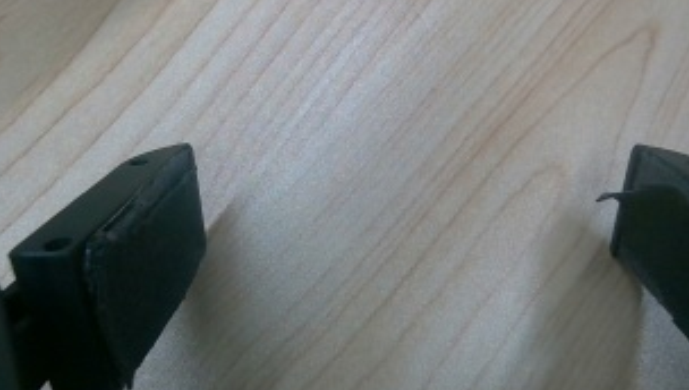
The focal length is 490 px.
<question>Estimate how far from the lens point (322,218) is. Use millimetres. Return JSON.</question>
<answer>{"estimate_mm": 102}</answer>
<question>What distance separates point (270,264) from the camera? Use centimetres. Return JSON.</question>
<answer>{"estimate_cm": 9.9}</answer>
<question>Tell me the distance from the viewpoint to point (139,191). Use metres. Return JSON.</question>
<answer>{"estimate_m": 0.073}</answer>
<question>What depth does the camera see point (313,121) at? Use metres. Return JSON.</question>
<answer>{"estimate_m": 0.111}</answer>
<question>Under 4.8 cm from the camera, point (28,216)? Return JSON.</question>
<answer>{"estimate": false}</answer>
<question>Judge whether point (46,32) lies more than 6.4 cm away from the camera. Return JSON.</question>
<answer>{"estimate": true}</answer>
